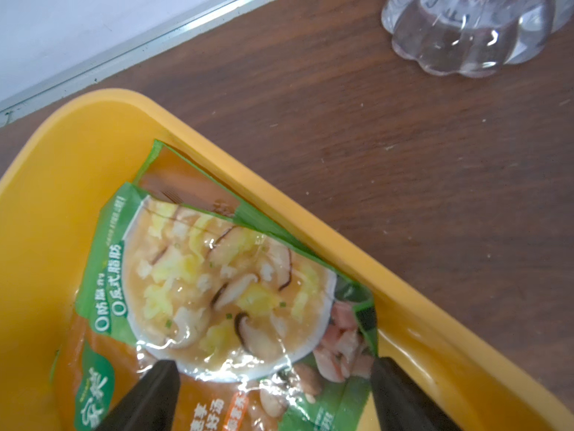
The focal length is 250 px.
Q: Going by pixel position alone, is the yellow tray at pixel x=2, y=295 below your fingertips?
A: No.
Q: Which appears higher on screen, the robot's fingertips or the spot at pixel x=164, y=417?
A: The robot's fingertips.
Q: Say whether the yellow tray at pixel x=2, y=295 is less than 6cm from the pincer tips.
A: No.
